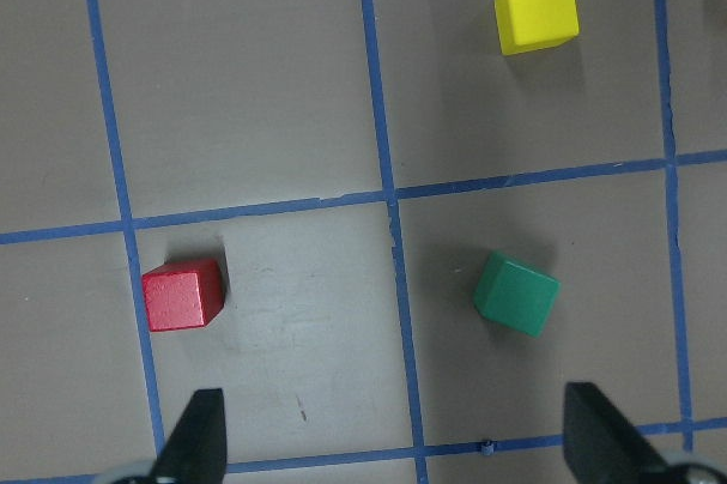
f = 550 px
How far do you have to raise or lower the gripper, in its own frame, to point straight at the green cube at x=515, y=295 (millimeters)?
The gripper should go 51 mm down.

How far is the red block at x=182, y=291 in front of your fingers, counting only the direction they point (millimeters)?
293 mm in the pointing direction.

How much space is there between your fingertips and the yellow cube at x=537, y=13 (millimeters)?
About 354 mm.

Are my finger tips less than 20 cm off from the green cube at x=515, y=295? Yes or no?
no

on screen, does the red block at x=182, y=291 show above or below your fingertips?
The red block at x=182, y=291 appears above the fingertips in the 2D image.

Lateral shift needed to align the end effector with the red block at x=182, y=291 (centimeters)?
Something like 14.8 cm left.

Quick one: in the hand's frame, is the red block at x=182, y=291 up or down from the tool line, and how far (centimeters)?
Go 5.1 cm down.

